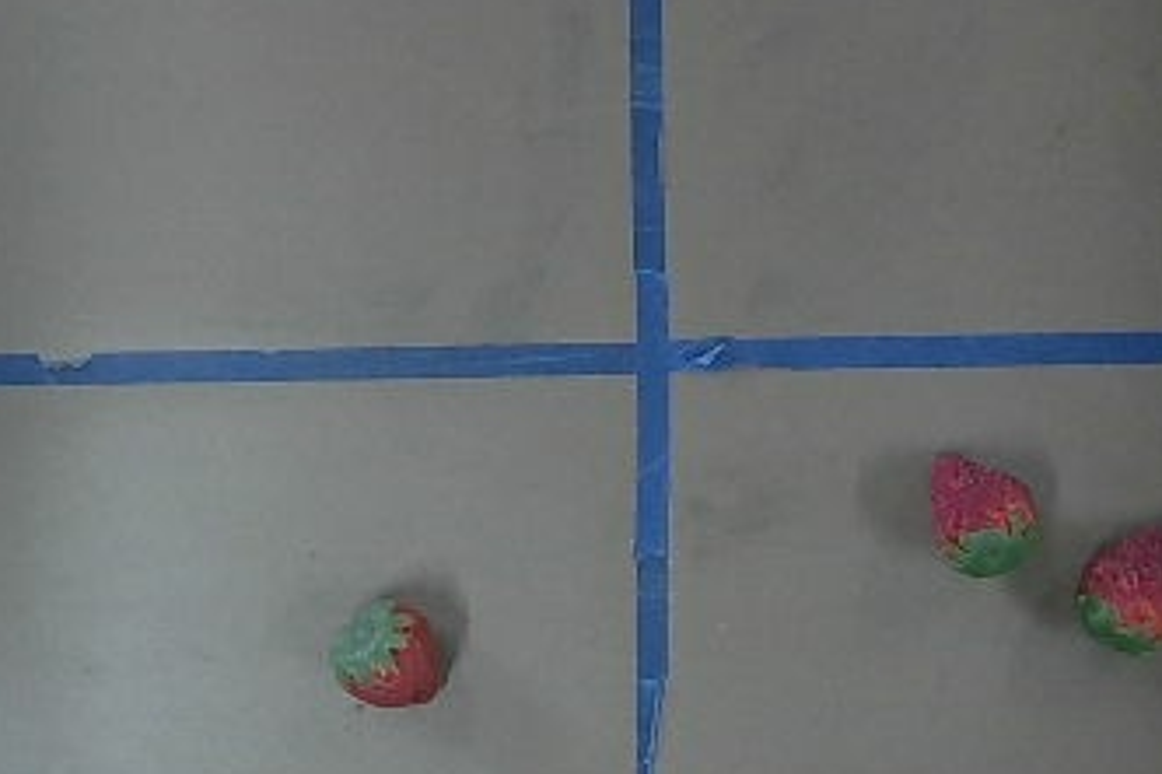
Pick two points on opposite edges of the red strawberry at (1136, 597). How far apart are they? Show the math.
Real size: about 3.1 cm
Edges: (1115, 544), (1155, 645)
Size in pixels = sqrt((1155 - 1115)^2 + (645 - 544)^2) = 109 px
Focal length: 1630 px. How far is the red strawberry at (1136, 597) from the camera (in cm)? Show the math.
Depth = focal length * real size / size in pixels = 1630 * 3.1 / 109 = 46.4 cm
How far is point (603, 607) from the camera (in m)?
0.50
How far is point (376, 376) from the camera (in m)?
0.50
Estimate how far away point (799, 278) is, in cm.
49.0
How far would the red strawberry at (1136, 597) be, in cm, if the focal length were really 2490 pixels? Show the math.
Depth = focal length * real size / size in pixels = 2490 * 3.1 / 109 = 70.8 cm
